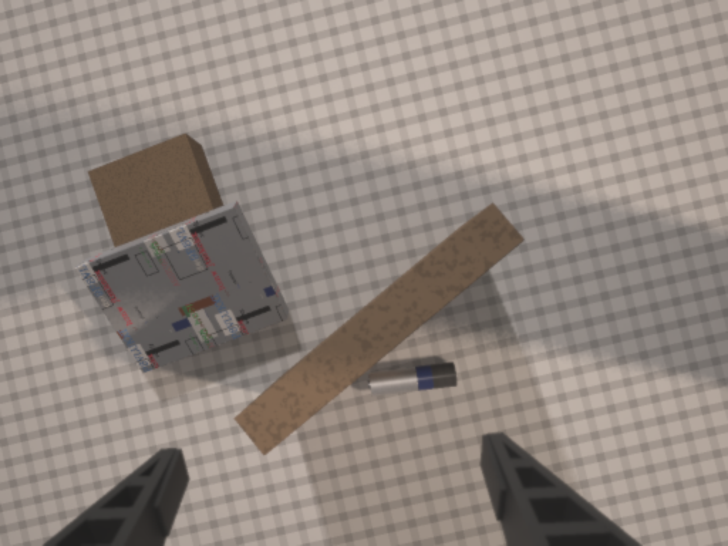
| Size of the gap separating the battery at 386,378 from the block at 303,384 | 1 cm |
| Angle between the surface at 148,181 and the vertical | 90° |
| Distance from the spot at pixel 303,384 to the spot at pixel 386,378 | 9 cm |
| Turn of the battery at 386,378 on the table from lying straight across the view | 7° |
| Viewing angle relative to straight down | 3° |
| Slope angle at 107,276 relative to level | 24° |
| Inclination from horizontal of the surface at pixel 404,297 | 0° |
